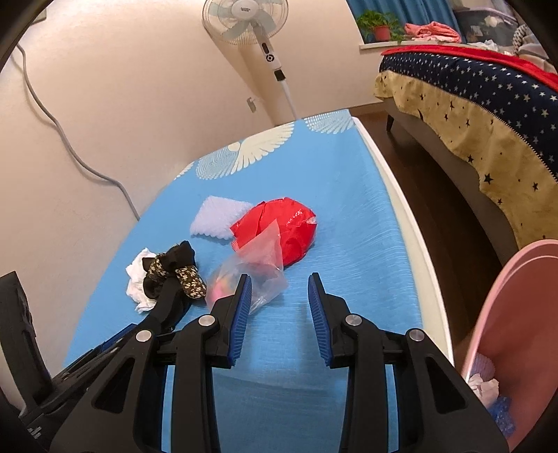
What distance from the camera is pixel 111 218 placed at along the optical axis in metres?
0.334

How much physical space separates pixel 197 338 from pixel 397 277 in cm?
12.4

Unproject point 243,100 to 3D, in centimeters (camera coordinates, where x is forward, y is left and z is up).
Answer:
(100.9, 19.0, 70.4)

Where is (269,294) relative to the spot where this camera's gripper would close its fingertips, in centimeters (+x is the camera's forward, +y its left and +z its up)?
(2.5, 0.8, -1.2)

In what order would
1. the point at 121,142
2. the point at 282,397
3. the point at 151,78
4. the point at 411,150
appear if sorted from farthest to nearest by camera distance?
the point at 411,150 → the point at 151,78 → the point at 121,142 → the point at 282,397

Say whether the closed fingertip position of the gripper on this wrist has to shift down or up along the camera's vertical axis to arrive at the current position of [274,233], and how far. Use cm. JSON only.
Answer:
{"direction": "up", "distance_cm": 3.3}

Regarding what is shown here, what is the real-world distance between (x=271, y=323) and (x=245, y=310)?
55 mm

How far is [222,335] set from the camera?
0.074 meters

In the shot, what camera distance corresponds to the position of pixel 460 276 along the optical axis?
39.3cm

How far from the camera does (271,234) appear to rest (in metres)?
0.163

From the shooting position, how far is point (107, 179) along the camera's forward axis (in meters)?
0.326

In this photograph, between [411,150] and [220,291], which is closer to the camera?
[220,291]

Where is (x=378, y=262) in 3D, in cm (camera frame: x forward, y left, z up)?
(14.2, -7.2, -2.4)

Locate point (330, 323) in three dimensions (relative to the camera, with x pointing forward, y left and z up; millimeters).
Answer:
(79, -21, -38)

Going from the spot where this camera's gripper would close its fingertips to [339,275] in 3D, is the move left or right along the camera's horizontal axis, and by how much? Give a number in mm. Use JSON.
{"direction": "right", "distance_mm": 44}

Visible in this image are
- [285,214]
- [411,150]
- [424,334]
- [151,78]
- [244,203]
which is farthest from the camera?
[411,150]

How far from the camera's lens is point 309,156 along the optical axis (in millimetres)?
306

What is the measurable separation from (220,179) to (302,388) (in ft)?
1.212

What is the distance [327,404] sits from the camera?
92 millimetres

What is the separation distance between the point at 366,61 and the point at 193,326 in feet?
5.109

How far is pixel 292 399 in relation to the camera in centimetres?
10.1

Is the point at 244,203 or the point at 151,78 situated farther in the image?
the point at 151,78

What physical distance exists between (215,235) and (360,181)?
6.86 inches

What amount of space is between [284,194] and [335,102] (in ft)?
4.286

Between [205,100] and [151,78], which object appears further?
[205,100]

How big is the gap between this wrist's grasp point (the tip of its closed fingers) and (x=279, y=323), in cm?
3.6

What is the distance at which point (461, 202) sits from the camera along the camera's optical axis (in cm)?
51.9
